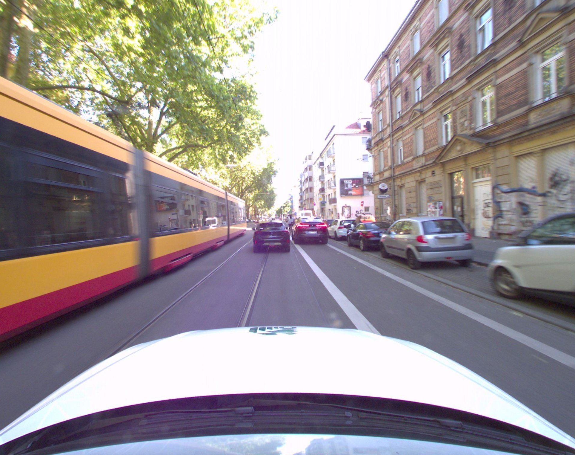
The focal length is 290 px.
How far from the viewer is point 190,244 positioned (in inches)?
385

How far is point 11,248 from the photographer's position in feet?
10.1

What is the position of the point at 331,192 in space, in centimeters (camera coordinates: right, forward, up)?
(776, 5266, 630)

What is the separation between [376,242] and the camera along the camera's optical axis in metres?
12.9

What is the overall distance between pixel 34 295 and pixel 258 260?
25.0 ft

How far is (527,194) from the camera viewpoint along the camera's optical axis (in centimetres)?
1278

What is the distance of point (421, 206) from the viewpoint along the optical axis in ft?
70.5

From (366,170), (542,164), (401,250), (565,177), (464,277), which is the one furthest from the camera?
(366,170)

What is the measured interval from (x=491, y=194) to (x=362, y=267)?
9767 mm

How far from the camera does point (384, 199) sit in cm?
2804

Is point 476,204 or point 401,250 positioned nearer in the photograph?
point 401,250

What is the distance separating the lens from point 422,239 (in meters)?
8.40

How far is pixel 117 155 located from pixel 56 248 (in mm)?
2346

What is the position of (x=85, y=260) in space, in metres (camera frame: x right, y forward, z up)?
(-3.17, 4.37, -0.52)

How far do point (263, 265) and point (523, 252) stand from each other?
6.49 metres

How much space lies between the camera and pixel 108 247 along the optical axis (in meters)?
4.94

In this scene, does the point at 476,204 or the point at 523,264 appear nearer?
the point at 523,264

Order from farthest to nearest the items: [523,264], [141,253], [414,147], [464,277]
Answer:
[414,147] > [464,277] > [141,253] > [523,264]

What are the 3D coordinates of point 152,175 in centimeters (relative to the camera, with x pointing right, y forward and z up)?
(-340, 703, 128)

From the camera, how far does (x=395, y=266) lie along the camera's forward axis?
9399 millimetres

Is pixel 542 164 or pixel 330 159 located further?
pixel 330 159

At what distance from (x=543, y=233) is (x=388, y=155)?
73.5ft

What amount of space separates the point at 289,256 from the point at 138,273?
7.05 meters
